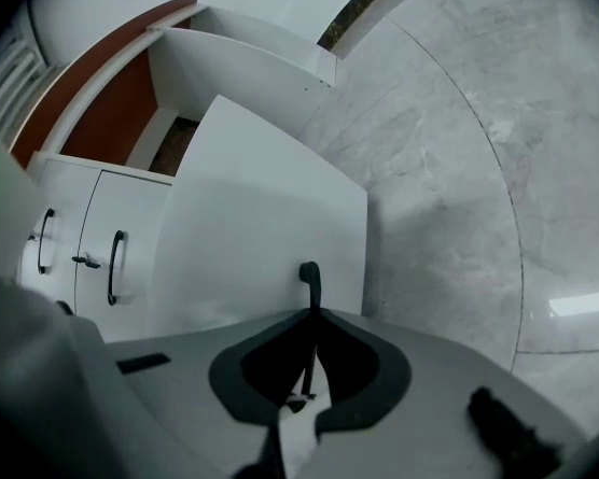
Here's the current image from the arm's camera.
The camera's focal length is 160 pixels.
Operator: Is the point at (191, 98) nearer the camera than the point at (399, 166), or is it the reverse?
A. the point at (399, 166)
B. the point at (191, 98)
Robot: A.
Operator: Could you work out the distance between the point at (382, 99) and the point at (191, 98)?
A. 77.5 centimeters
B. 43.1 centimeters
Robot: A.
Operator: Note to self: check how much farther the point at (382, 99) is from the camera than the point at (420, 146).
A. 10.0 centimeters
B. 6.9 centimeters
Robot: B.
Operator: Compute the norm of the vector from the point at (464, 248) to the point at (420, 146).
A. 53.6 centimeters
B. 22.3 centimeters
C. 14.4 centimeters
D. 34.6 centimeters
Robot: C.
Operator: What's the depth to the point at (393, 152)?
A. 173.7 centimeters
B. 85.4 centimeters
C. 42.0 centimeters
D. 20.6 centimeters
Robot: D.
